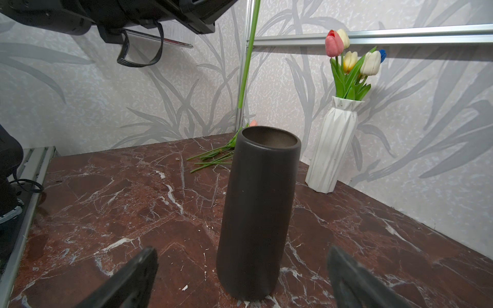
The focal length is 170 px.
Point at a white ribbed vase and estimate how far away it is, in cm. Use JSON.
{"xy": [339, 124], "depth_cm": 42.2}
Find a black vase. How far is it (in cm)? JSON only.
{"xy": [266, 158], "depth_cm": 16.7}
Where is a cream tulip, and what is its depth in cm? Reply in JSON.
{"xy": [370, 67], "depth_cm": 36.3}
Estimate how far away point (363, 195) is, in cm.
51.1
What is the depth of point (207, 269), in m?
0.27
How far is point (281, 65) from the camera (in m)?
0.72
